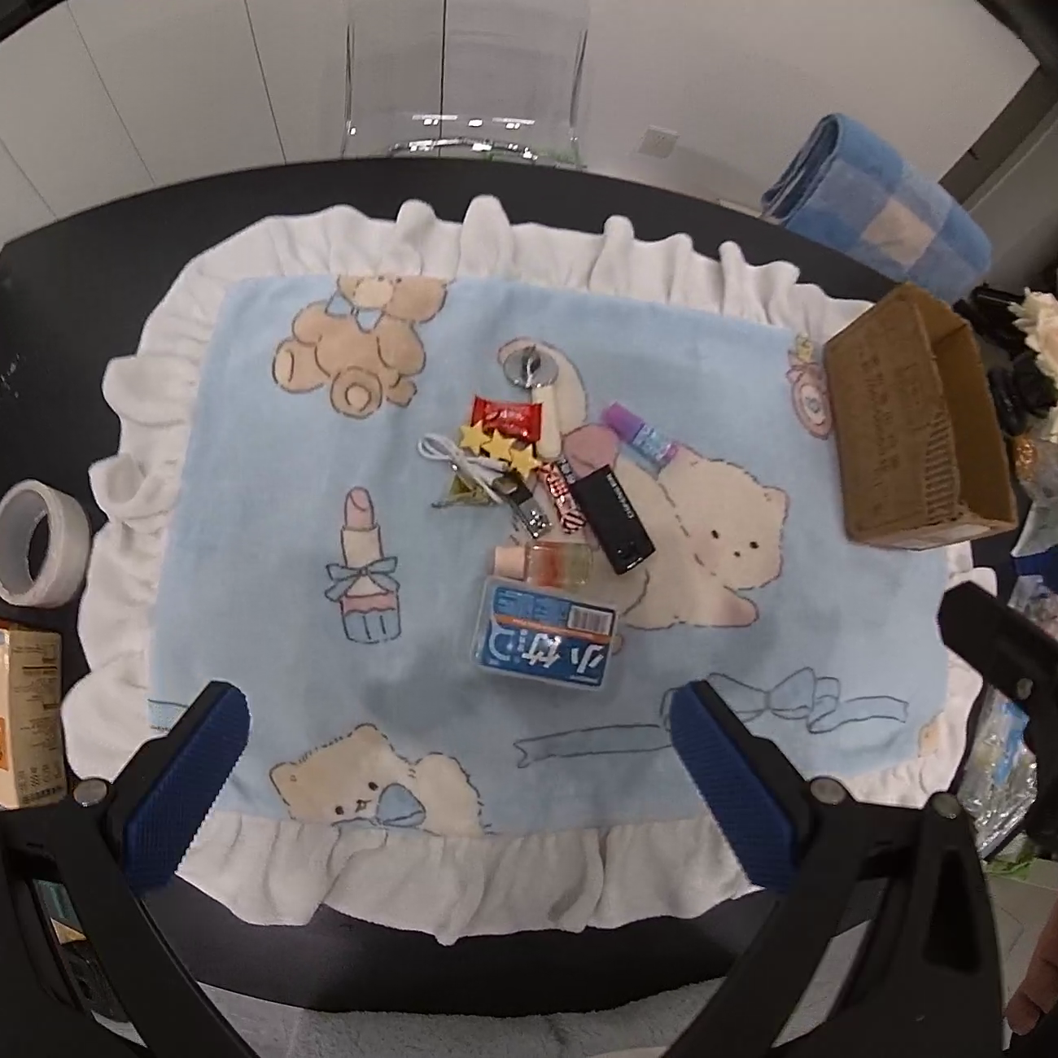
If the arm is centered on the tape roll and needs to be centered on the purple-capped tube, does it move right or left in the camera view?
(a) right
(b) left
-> a
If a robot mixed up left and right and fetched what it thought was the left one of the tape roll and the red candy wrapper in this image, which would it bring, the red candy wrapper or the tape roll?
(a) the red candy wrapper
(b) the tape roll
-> a
